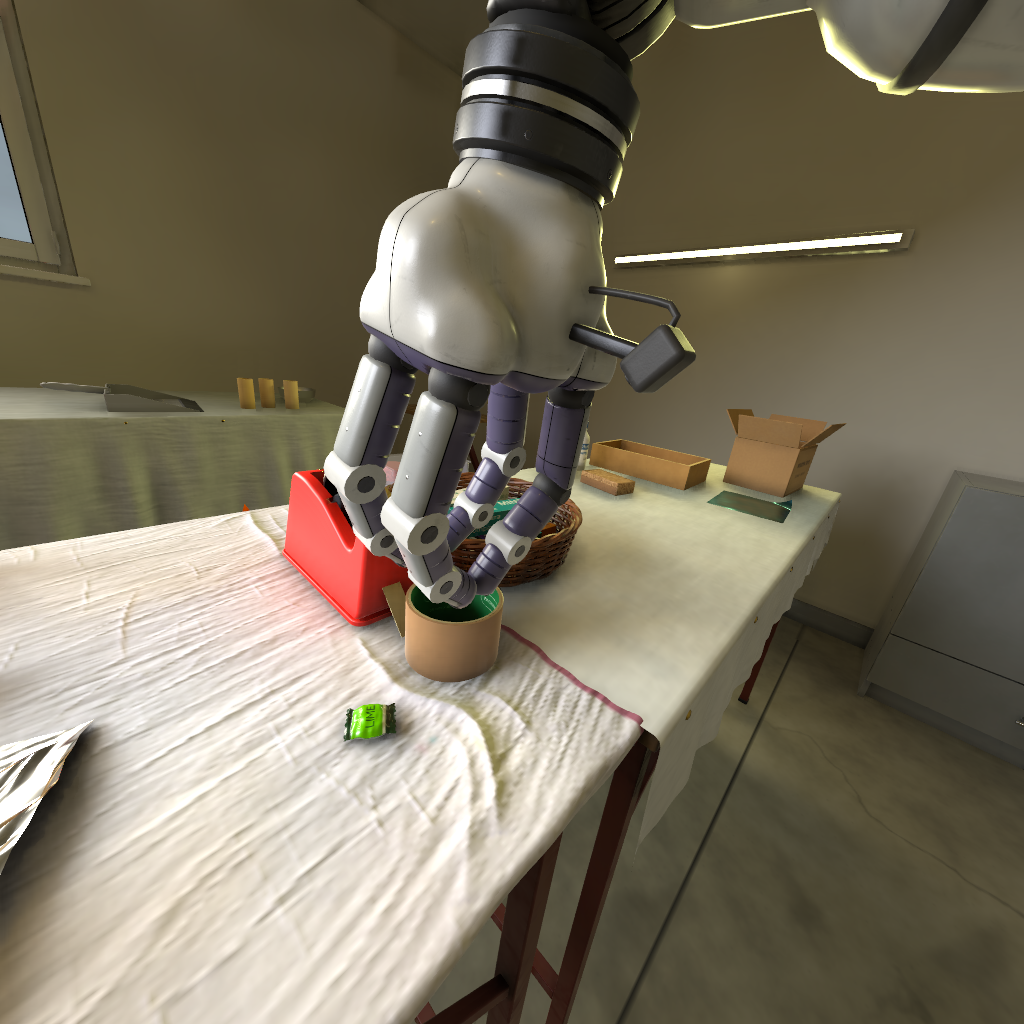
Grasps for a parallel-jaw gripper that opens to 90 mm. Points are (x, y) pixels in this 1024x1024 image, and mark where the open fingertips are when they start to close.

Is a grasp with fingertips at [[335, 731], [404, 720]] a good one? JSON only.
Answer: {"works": true}

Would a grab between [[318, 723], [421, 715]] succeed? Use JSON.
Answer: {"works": true}

